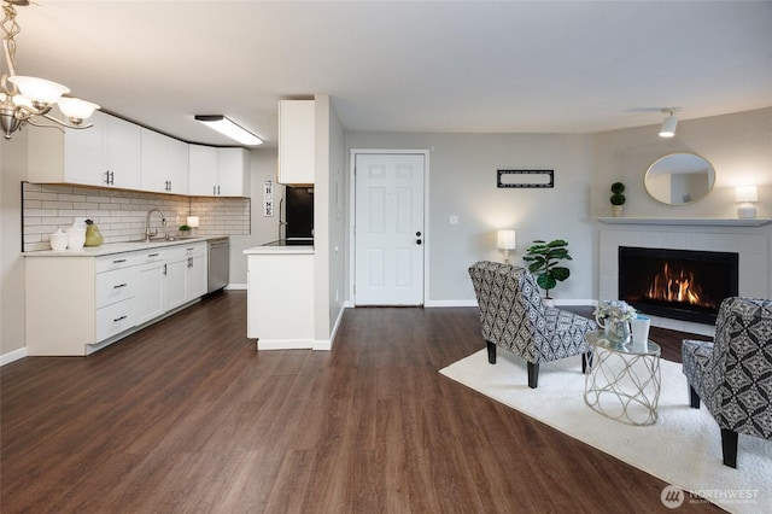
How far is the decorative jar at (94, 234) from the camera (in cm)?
386.3
